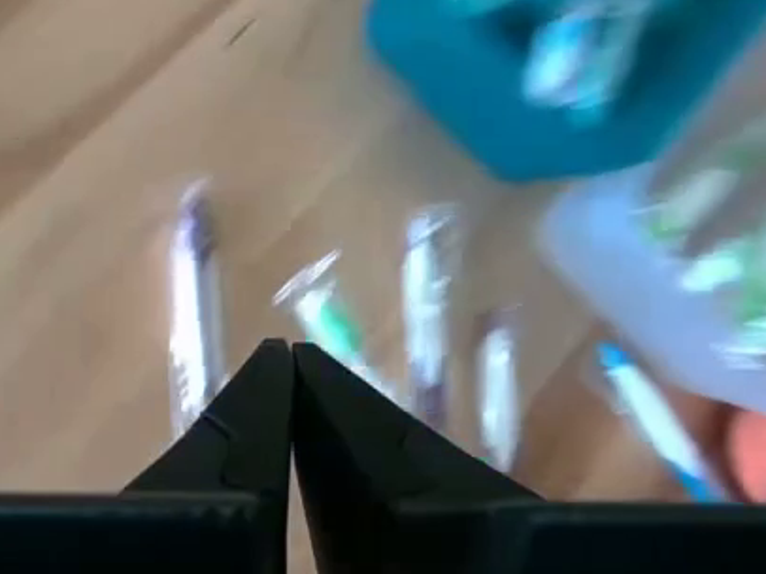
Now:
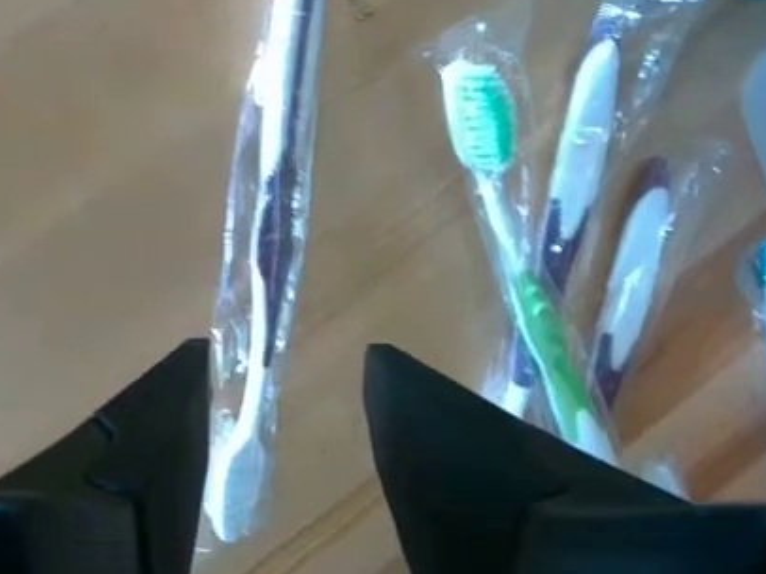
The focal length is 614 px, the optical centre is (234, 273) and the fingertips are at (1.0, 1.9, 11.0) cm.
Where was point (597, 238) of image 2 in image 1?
[456, 381]
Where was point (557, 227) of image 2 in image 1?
[421, 381]
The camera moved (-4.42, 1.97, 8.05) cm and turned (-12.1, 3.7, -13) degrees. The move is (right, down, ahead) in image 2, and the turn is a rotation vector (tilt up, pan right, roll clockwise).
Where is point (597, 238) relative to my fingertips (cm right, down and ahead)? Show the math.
In image 1: (456, 381)
Lens distortion: small
With the camera's turn undone = (456, 381) rotated by (12.1, -3.7, 13) degrees = (394, 291)
Shift in x = 394 - 597 = -203 px
Pixels from centre = 394 - 234 = 160 px
Depth = (focal length · move right - pixels from centre · move ahead) / shift = (614 · (-4.42) - 160 · 8.05) / (-203) = (-2713.88 - 1288) / (-203) = -4001.88 / (-203) = 19.7 cm
Right of the camera ≈ 11.8 cm
Down from the camera ≈ -1.1 cm
Offset = (right, down, depth) - fingertips = (11.8, -1.1, 19.7) - (1.0, 1.9, 11.0) = (10.8, -3.0, 8.7) cm
If I closed now, would that point be between the fingertips? no
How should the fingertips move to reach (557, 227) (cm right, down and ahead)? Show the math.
In image 1: (421, 381)
Lens distortion: small
With the camera's turn undone = (421, 381) rotated by (12.1, -3.7, 13) degrees = (362, 284)
Shift in x = 362 - 557 = -195 px
Pixels from centre = 362 - 234 = 128 px
Depth = (focal length · move right - pixels from centre · move ahead) / shift = (614 · (-4.42) - 128 · 8.05) / (-195) = (-2713.88 - 1030.4) / (-195) = -3744.28 / (-195) = 19.2 cm
Right of the camera = (x - centre x) · depth / focal length = (557 - 234) · 19.2 / 614 = 10.1 cm
Down from the camera = (y - centre y) · depth / focal length = (227 - 273) · 19.2 / 614 = -1.4 cm
Offset = (right, down, depth) - fingertips = (10.1, -1.4, 19.2) - (1.0, 1.9, 11.0) = (9.1, -3.3, 8.2) cm
If I closed now, would that point be between the fingertips? no
